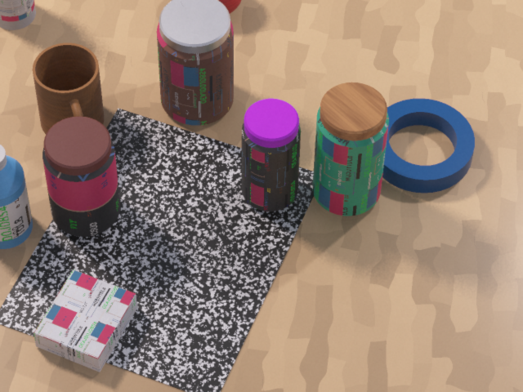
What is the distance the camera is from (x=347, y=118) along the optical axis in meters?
1.67

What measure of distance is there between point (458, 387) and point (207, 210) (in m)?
0.34

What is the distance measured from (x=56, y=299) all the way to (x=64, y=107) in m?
0.23

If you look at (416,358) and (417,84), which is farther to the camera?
(417,84)

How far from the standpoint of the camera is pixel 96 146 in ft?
5.49

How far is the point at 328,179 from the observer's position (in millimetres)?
1729

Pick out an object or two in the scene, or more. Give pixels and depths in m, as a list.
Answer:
- mug (67, 75): 1.842 m
- box (86, 320): 1.662 m

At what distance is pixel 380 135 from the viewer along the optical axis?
167.9 centimetres

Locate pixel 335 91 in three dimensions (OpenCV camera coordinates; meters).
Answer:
(0.076, -0.108, 1.689)

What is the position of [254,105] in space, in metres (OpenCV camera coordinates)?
(-0.007, -0.094, 1.701)

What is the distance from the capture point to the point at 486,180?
1809 mm

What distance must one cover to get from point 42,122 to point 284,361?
402mm

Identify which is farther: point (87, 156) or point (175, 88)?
point (175, 88)

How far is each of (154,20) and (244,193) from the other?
290 millimetres

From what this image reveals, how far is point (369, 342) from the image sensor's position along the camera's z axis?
1.68 metres

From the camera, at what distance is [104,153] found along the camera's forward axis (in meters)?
1.67

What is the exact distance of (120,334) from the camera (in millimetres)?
1678

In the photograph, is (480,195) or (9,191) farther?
(480,195)
